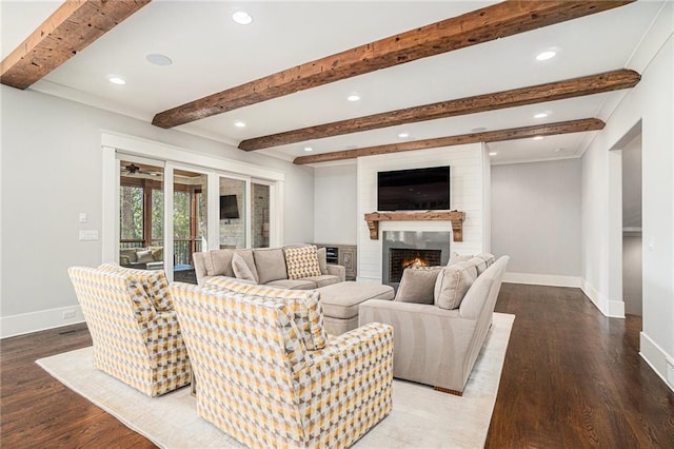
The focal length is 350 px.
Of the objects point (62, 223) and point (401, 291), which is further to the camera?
point (62, 223)

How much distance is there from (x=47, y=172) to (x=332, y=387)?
166 inches

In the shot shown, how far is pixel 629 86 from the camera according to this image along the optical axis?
140 inches

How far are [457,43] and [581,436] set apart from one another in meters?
2.70

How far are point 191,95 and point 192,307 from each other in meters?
3.26

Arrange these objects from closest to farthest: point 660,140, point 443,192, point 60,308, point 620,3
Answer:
point 620,3 < point 660,140 < point 60,308 < point 443,192

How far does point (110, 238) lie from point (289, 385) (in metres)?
4.08

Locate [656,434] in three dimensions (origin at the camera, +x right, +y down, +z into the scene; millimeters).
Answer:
(1823, 1198, 2012)

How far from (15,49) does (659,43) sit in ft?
18.0

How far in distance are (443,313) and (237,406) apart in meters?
1.49

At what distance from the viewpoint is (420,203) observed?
660 cm

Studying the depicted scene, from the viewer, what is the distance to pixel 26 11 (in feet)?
8.55

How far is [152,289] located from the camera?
95.6 inches

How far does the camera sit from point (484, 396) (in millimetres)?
2438

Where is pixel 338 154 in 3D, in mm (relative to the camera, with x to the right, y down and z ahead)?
(33, -1458, 7344)

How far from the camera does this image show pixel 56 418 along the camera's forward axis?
85.4 inches

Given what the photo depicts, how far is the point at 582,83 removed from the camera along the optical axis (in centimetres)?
366

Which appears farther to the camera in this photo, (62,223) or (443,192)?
(443,192)

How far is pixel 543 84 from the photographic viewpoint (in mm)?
3850

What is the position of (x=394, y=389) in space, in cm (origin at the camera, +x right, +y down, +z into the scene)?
(41, 119, 254)

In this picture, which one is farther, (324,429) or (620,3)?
(620,3)

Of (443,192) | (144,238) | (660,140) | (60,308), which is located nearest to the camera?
(660,140)

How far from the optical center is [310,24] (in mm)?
2725
